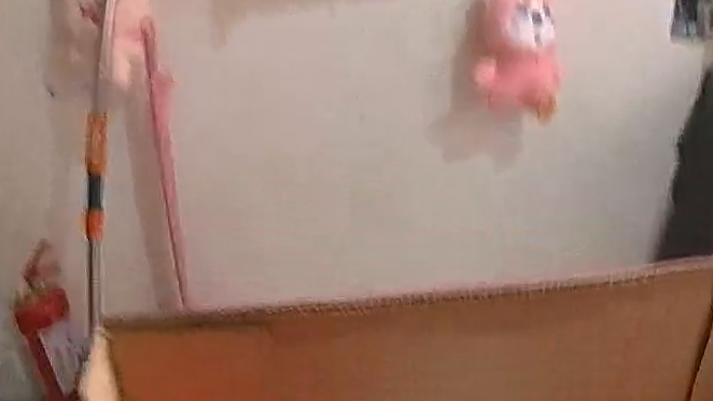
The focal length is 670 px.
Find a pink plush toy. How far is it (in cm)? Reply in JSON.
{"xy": [516, 71], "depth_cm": 113.5}
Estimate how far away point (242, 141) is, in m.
1.198
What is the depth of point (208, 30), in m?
1.092
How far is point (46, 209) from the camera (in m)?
1.188
